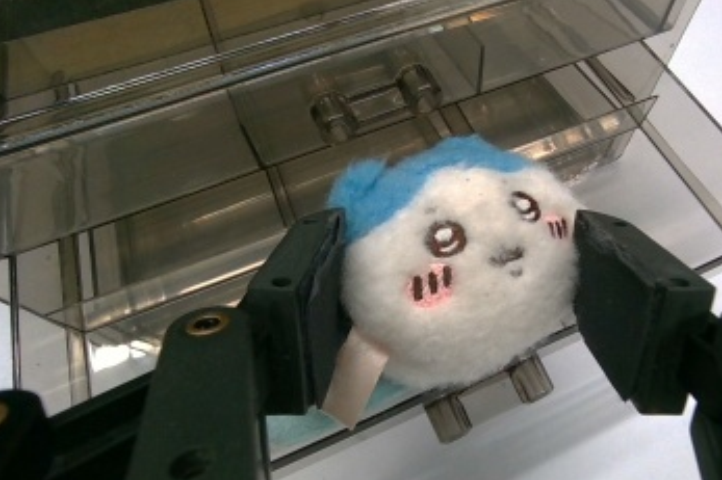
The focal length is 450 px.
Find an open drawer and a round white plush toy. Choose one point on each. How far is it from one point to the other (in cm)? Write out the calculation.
Open drawer: pixel (708, 190), depth ~ 16.0 cm
Round white plush toy: pixel (462, 273), depth ~ 7.8 cm
Gap across the image ~ 9.7 cm
Depth gap = 16.0 - 7.8 = 8.2 cm
Total distance = sqrt(gap across the image**2 + depth gap**2) = sqrt(9.7**2 + 8.2**2) = 12.7 cm
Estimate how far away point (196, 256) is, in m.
0.186
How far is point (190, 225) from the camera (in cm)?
19.5
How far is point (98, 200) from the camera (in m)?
0.118
